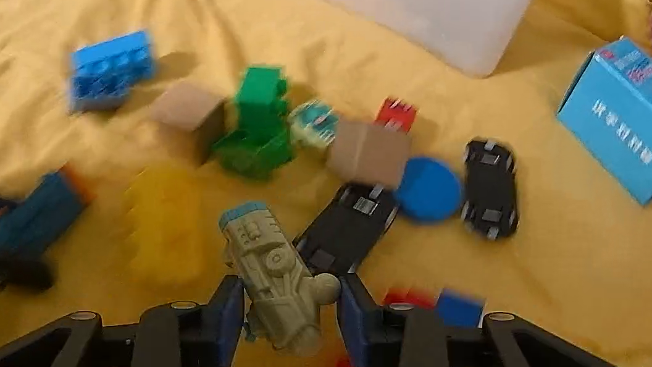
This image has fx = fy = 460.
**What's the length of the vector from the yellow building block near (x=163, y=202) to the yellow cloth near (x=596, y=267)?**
230 mm

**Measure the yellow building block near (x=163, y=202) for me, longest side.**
57 mm

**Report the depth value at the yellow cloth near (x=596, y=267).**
213 mm

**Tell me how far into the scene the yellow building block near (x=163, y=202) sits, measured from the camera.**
195 mm

